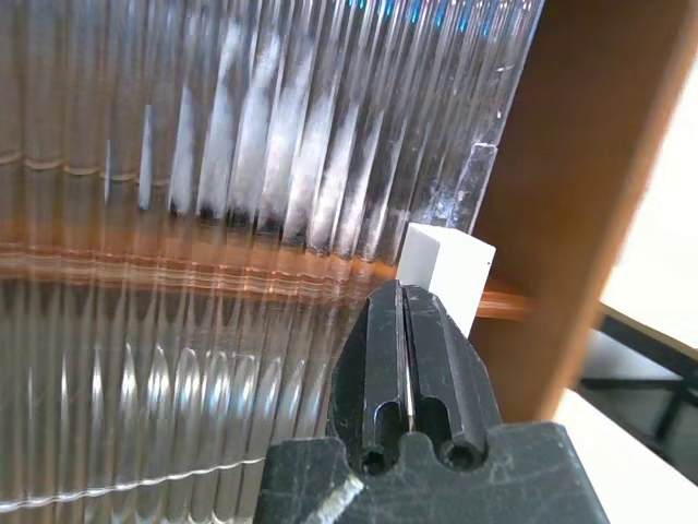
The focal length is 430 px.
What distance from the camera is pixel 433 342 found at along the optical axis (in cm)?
8.0

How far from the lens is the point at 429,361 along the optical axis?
0.07m

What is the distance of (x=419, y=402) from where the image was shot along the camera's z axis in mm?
69

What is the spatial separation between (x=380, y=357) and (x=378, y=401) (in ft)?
0.03

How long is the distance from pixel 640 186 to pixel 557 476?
12.7 cm

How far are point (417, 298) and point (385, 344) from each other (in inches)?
0.74

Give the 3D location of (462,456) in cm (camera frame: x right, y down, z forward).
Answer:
(1.8, 2.8, 6.2)

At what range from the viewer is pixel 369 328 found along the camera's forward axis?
3.40 inches

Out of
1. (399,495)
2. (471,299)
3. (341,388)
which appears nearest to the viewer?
(399,495)

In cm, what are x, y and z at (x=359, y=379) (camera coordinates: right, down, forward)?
(0.3, 2.0, 7.5)

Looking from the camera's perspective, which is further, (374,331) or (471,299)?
(471,299)

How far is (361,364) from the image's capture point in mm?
78

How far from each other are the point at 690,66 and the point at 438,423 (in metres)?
0.14

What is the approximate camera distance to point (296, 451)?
0.198 ft

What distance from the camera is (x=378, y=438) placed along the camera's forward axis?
65 mm

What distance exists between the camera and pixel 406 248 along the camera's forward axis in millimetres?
122

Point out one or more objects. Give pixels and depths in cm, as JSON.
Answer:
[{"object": "white handle", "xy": [448, 272], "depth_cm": 11.0}]
